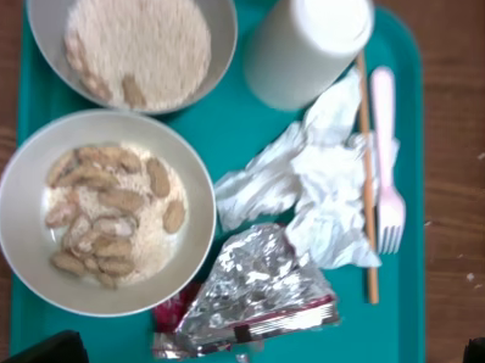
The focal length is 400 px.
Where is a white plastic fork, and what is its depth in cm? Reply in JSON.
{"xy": [391, 210], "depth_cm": 32.9}
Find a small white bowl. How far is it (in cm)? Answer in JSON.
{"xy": [88, 127], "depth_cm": 23.5}
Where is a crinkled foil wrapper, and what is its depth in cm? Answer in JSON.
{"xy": [267, 296], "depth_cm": 26.4}
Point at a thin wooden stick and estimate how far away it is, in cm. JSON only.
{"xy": [373, 289], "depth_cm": 32.1}
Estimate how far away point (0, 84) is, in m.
0.252
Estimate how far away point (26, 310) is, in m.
0.242
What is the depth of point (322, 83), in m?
0.273
